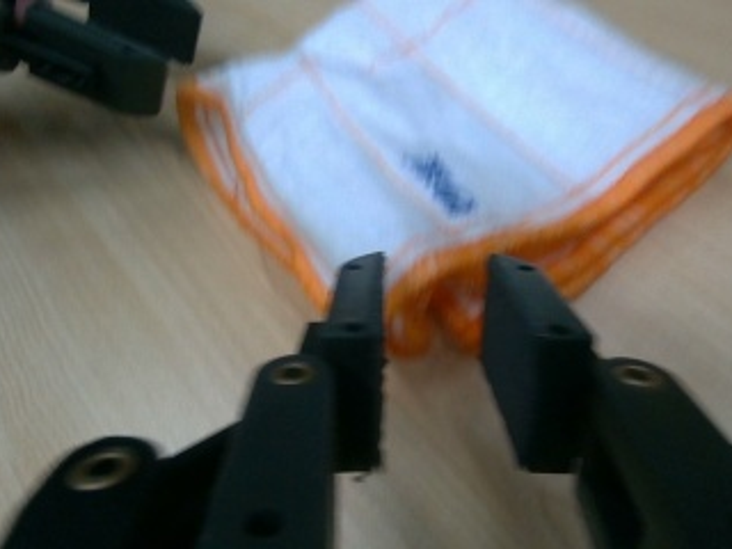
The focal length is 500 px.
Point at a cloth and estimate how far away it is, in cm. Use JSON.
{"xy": [465, 131], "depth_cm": 15.9}
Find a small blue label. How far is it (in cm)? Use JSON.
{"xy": [431, 177], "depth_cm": 13.9}
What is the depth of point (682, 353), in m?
0.131
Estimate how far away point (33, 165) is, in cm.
21.8
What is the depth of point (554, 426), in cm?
7.4
